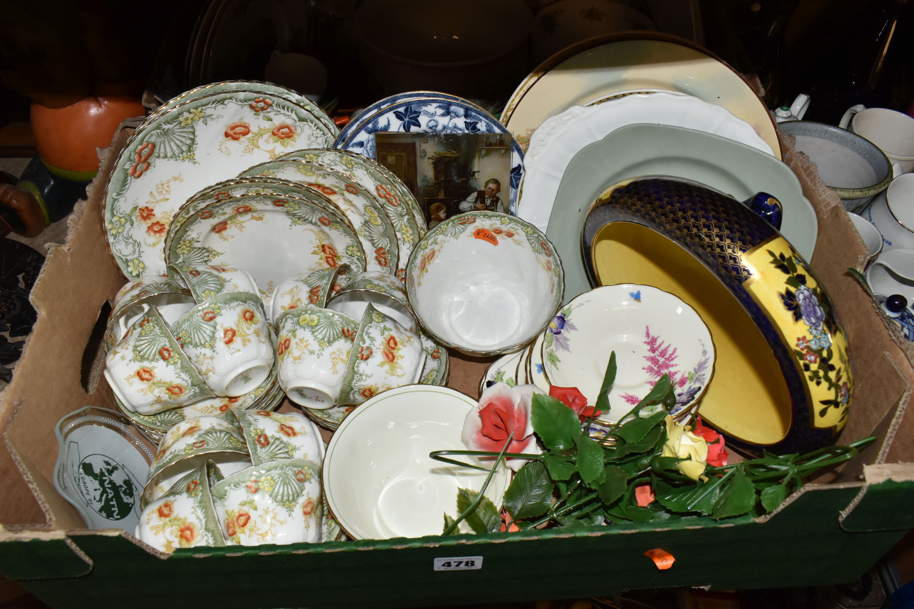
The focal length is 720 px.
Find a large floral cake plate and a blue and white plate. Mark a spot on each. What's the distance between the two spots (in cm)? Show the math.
Large floral cake plate: pixel (194, 164), depth ≈ 64.4 cm
Blue and white plate: pixel (425, 122), depth ≈ 64.7 cm
Difference across the image ≈ 21.1 cm
Depth difference = 64.7 - 64.4 = 0.3 cm
Distance = sqrt(difference across the image^2 + depth difference^2) = sqrt(21.1^2 + 0.3^2) = 21.1 cm
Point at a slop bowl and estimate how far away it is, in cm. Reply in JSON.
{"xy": [484, 282], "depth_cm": 64.7}
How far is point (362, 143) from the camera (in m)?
0.647
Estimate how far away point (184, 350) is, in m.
0.519
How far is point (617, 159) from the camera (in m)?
0.608
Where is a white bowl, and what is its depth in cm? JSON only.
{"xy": [402, 465], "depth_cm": 56.6}
